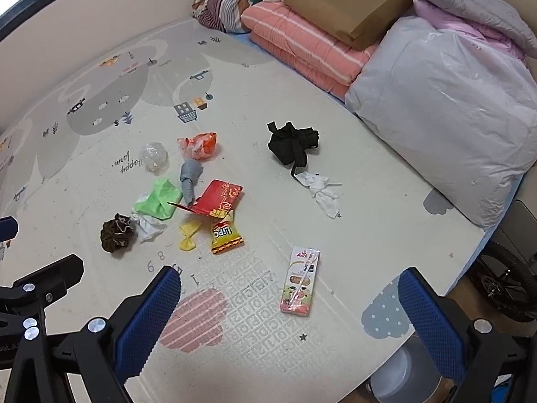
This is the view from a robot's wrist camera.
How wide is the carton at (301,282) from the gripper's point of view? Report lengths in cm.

I'd put it at 5.1 cm.

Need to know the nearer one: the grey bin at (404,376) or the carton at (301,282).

That would be the carton.

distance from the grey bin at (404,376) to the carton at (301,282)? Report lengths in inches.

Somewhere around 26.8 in.

